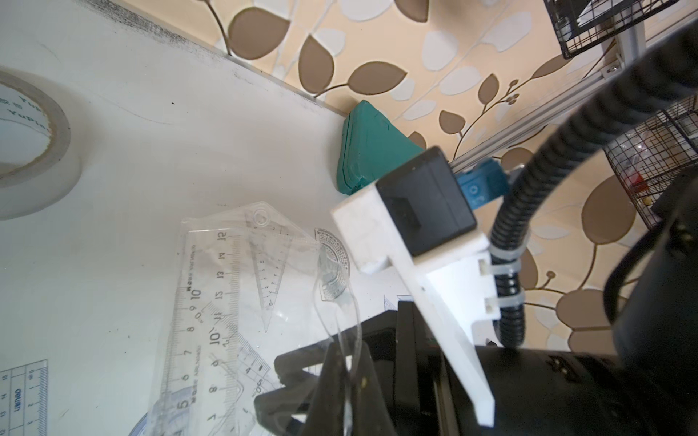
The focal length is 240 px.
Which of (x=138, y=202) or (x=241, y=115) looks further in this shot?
(x=241, y=115)

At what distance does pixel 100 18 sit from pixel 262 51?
196mm

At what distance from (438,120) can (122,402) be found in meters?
0.69

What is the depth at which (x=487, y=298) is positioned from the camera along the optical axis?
0.11 m

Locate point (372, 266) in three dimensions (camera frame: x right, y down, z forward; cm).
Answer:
(1.1, 2.0, 10.5)

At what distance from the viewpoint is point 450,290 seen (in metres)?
0.10

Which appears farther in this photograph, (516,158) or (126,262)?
(516,158)

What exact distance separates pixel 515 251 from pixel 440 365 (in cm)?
6.4

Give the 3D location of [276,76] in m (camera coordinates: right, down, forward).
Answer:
(-0.131, -0.243, 0.447)

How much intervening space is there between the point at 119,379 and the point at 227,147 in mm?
248

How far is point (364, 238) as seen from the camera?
4.10 inches

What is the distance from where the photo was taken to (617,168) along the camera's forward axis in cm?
42.6

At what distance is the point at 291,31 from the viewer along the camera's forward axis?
38.6 cm

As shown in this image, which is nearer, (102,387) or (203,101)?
(102,387)

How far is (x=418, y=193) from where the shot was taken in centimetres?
9.9

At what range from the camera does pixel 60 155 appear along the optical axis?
186 mm

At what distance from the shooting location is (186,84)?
32.1 centimetres

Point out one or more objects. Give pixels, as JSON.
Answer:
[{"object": "straight ruler", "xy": [206, 302]}, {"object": "clear plastic sleeve", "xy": [301, 245]}]
